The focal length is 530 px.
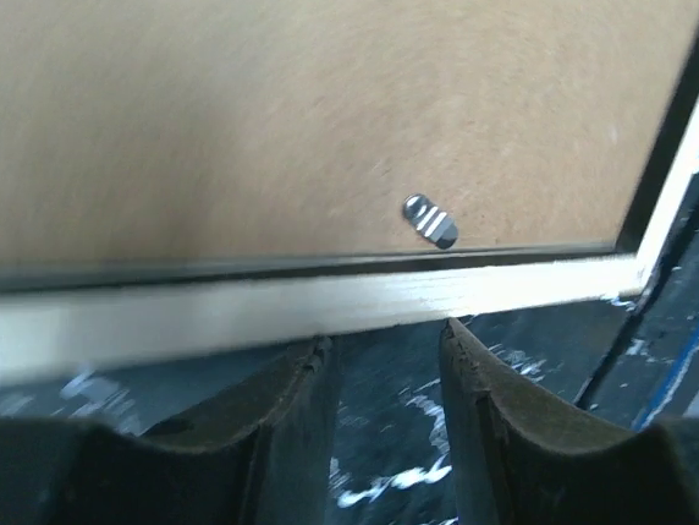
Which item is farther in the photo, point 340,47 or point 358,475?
point 358,475

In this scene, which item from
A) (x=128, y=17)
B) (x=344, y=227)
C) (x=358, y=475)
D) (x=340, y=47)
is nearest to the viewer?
(x=128, y=17)

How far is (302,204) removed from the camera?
131mm

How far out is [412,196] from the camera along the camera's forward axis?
14.7 cm

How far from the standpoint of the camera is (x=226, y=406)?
0.278 feet

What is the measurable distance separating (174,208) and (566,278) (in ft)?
0.475

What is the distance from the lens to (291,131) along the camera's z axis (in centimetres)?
12.2

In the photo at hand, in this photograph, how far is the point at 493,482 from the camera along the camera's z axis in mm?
71

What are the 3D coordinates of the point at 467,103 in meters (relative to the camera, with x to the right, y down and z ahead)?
(0.033, -0.044, 0.143)

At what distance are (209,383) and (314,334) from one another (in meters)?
0.029

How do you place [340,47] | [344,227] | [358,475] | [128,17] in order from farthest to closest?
[358,475], [344,227], [340,47], [128,17]

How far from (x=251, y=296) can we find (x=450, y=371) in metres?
0.051

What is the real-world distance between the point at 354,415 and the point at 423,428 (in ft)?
0.118

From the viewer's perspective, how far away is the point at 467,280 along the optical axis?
167mm

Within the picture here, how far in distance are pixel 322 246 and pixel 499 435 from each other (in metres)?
0.079

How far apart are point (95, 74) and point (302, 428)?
0.241 ft

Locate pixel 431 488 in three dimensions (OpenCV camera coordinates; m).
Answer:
(0.034, 0.094, 0.216)

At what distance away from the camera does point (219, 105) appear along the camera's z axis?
0.111 metres

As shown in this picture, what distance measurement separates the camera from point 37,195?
102 mm

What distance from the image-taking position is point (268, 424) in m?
0.076

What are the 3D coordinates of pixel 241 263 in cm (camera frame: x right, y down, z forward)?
(-2.6, 0.0, 13.0)

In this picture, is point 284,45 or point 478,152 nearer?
point 284,45

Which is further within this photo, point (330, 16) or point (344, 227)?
point (344, 227)
